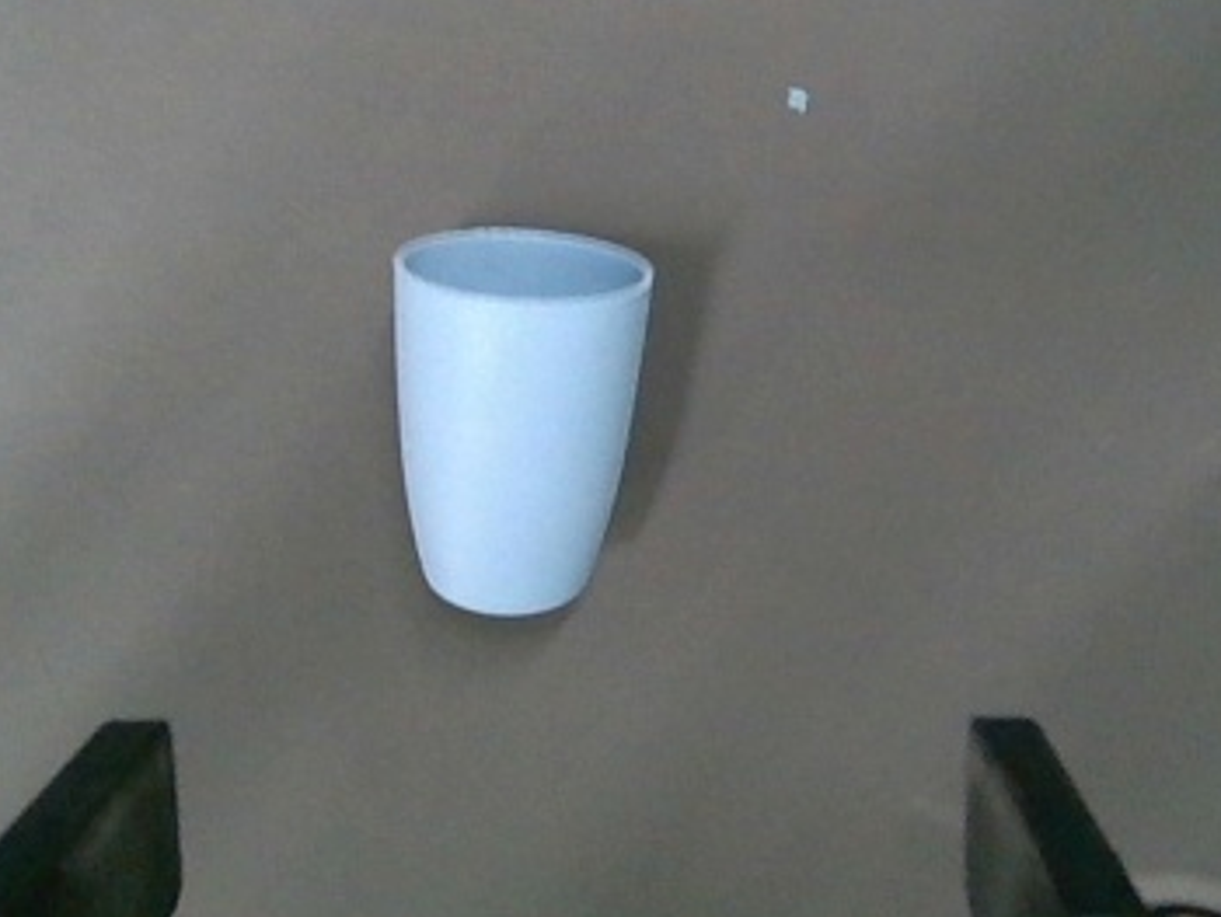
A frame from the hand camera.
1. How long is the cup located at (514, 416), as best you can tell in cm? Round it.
13 cm
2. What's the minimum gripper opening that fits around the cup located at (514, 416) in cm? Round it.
7 cm
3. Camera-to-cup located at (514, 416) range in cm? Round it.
40 cm
